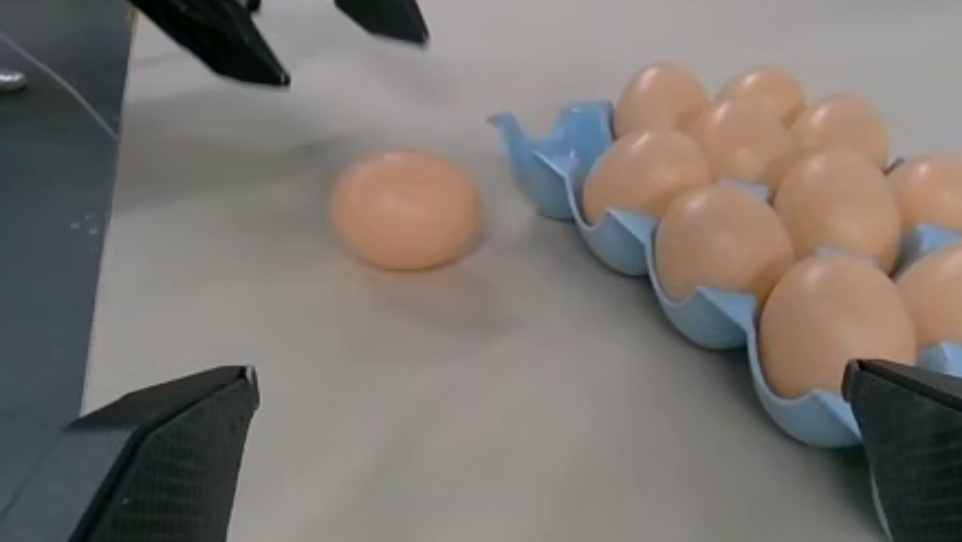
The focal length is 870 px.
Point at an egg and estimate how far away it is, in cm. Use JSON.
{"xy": [408, 208], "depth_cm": 28.1}
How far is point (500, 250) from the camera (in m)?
0.321
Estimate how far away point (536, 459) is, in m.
0.235
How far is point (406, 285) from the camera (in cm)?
29.7
